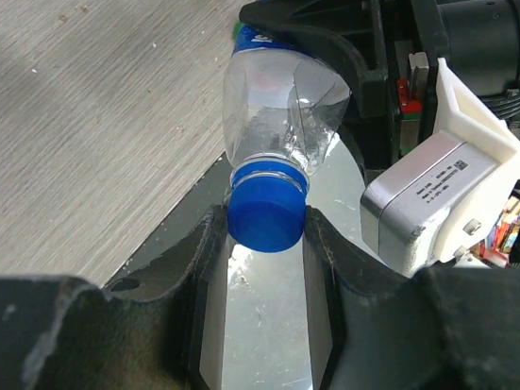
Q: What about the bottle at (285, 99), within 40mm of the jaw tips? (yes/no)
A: no
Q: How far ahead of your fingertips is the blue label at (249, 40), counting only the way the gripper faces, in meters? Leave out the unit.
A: 0.102
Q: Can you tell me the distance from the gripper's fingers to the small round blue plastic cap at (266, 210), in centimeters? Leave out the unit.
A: 2.2
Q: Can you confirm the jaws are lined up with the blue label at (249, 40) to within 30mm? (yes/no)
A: yes
